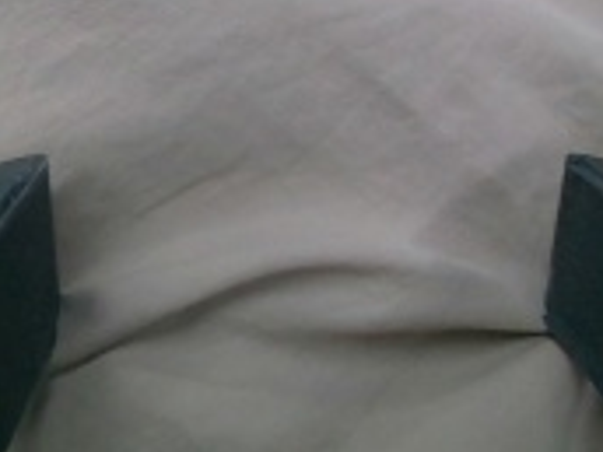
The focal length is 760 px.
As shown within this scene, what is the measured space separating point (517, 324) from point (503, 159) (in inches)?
1.02

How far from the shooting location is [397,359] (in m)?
0.100

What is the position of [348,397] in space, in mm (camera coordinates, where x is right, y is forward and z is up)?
(6, 97, -21)

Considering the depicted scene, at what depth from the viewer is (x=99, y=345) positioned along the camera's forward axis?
0.095 meters

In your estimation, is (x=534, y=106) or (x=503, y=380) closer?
(x=503, y=380)

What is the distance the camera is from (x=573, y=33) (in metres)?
0.131

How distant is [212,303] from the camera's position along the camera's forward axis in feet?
0.325

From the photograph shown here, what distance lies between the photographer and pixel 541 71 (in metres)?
0.125

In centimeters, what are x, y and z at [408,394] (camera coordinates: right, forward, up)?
(1.3, 9.8, -2.1)

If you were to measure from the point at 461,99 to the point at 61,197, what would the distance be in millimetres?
62

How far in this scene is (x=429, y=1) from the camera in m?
0.127

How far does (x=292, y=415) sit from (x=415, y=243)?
0.095ft

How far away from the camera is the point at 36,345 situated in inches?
3.45

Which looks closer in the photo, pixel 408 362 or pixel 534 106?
pixel 408 362

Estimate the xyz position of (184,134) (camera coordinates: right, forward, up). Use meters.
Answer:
(-0.017, 0.108, 0.013)

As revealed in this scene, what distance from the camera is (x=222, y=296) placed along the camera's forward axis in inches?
3.91

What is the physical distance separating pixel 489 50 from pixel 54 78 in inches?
2.73

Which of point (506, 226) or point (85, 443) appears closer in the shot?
point (85, 443)

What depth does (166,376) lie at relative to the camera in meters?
0.095

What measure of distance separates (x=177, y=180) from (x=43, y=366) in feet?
0.102
